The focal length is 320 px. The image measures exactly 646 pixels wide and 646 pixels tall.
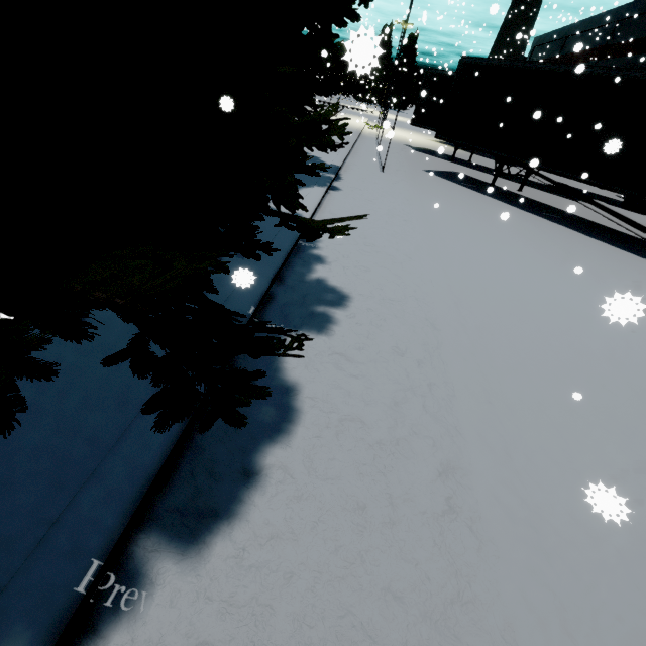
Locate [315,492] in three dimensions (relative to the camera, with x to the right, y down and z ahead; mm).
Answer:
(-56, 1245, 2379)

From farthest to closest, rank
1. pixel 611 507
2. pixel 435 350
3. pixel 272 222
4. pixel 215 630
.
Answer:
pixel 272 222
pixel 435 350
pixel 215 630
pixel 611 507

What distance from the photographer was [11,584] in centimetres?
160

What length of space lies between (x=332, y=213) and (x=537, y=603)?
7079 mm

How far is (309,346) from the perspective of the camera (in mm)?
3662

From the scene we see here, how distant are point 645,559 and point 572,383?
205cm

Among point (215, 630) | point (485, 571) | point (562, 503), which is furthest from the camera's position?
point (562, 503)

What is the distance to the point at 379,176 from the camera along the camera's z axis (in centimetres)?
1184

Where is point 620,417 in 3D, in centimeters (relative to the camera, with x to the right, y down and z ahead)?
(346, 110, 376)

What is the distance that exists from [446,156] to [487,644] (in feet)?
77.0

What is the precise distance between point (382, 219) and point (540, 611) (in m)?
7.24

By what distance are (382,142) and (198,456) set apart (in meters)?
21.7

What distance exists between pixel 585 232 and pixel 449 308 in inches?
361

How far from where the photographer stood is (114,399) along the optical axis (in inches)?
101

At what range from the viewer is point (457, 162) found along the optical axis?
19.5 meters

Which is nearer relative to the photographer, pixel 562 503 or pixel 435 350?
pixel 562 503

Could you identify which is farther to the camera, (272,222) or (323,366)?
(272,222)

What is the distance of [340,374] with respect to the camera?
3.38 m

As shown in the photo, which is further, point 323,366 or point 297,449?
point 323,366

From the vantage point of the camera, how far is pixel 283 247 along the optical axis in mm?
5180

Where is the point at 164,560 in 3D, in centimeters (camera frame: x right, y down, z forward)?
(-94, 141, 191)

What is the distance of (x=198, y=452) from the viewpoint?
2475 millimetres

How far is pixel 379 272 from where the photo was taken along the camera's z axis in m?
5.50
